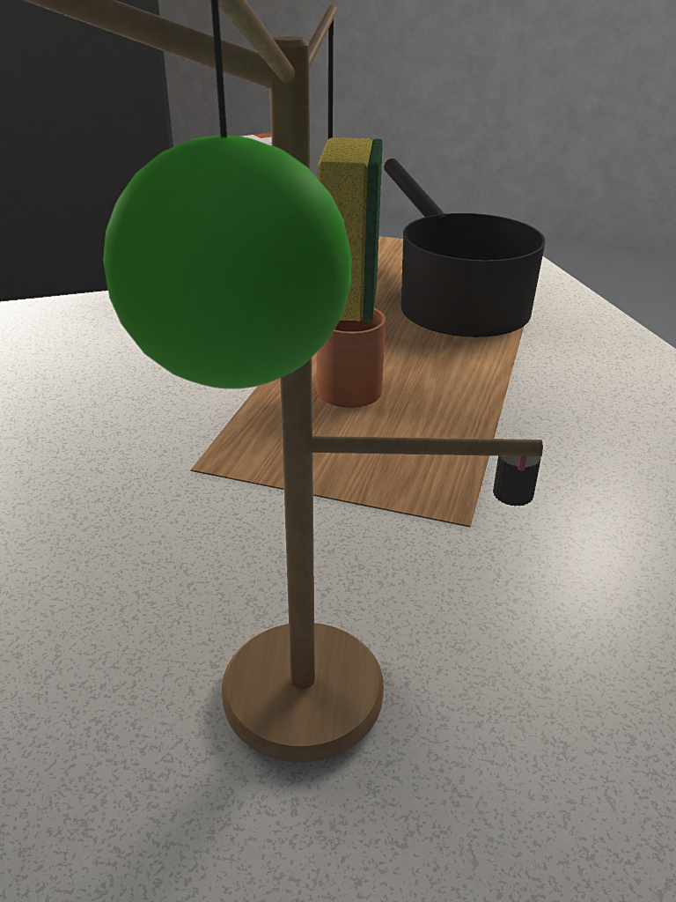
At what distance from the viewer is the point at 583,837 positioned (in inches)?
16.92

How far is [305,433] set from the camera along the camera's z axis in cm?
38.6

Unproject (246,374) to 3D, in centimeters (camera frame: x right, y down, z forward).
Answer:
(-2.4, -2.0, 20.4)

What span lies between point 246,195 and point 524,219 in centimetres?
342.1

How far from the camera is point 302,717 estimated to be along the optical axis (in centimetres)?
47.5

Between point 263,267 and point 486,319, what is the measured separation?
76.7 centimetres

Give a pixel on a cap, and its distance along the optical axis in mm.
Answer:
[516, 480], 398 mm

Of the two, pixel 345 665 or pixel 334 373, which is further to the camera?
pixel 334 373

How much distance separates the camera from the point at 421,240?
100.9 cm

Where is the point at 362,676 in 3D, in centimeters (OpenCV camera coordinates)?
(1.5, 14.4, 50.1)

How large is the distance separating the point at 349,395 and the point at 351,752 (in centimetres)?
39.6

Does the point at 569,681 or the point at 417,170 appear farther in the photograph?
the point at 417,170

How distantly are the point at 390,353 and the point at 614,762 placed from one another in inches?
20.89

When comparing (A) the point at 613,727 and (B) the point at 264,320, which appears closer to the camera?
(B) the point at 264,320

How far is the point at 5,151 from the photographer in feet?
6.608

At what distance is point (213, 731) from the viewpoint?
48.3 cm

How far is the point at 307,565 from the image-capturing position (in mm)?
435

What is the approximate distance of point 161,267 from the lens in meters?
0.185

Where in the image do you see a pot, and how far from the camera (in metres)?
(466, 283), 0.893 metres
